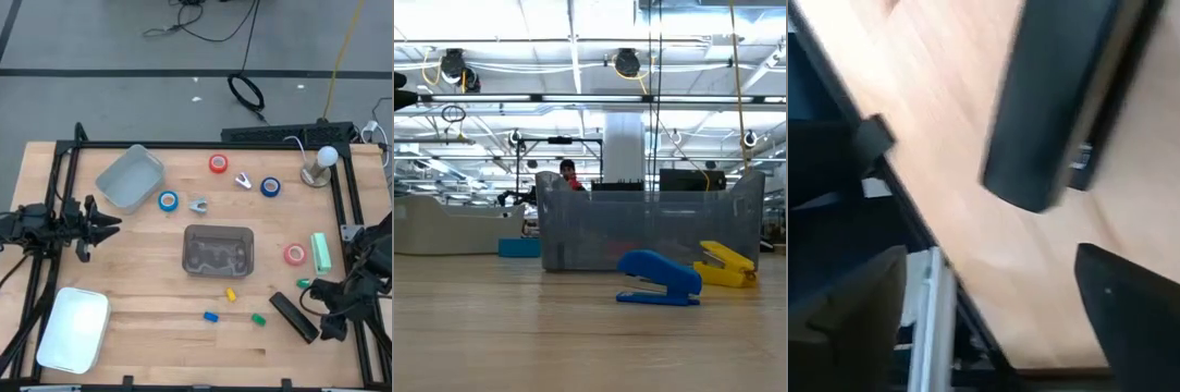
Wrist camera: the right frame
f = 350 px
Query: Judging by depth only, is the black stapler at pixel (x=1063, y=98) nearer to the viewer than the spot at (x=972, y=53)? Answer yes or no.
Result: yes
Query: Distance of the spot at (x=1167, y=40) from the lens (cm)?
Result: approx. 14.1 cm
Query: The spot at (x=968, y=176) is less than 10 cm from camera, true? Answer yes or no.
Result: no
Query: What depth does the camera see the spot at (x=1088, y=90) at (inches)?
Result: approx. 4.5 in
